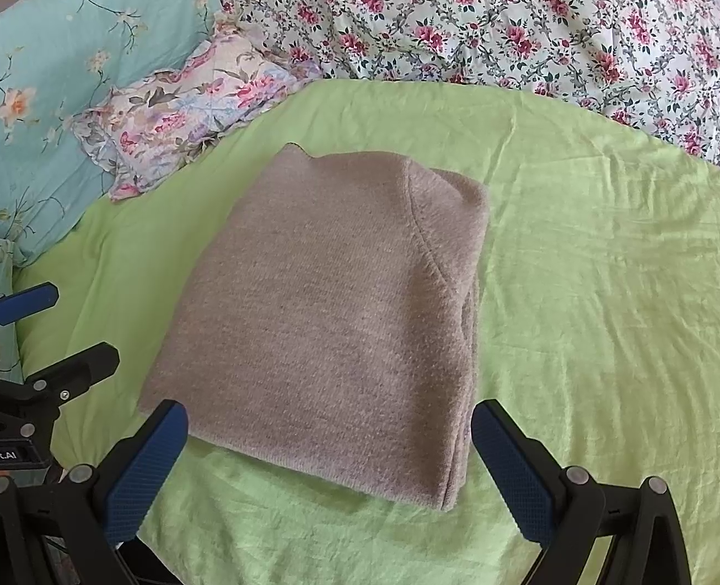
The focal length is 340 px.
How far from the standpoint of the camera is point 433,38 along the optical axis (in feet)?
1.402

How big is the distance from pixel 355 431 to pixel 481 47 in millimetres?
559

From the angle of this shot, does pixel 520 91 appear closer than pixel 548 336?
No

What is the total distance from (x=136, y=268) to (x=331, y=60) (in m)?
0.506

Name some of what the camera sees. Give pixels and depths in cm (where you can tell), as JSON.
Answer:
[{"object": "green bedsheet", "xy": [607, 299], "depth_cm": 24.7}, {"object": "small ruffled floral pillow", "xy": [199, 106], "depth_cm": 48.7}, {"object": "flowered quilt", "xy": [524, 11]}, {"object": "turquoise floral duvet", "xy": [18, 84]}, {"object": "grey-brown knit sweater", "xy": [332, 316], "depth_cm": 20.7}]

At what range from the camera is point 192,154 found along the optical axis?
0.511 m

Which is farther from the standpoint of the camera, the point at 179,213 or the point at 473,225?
the point at 179,213

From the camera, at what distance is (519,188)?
13.23 inches

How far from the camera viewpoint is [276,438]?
18.0 cm

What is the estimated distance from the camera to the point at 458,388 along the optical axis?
179mm

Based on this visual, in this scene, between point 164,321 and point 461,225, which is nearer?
point 461,225

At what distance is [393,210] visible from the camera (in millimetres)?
258

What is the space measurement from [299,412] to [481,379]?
4.97 inches

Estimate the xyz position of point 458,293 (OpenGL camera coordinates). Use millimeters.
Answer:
(62, 0, -210)

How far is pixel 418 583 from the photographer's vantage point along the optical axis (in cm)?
14.4

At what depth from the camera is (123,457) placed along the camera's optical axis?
64 millimetres

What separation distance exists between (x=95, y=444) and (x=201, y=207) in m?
0.320

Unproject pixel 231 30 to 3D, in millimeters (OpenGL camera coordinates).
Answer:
(-244, 549, -512)
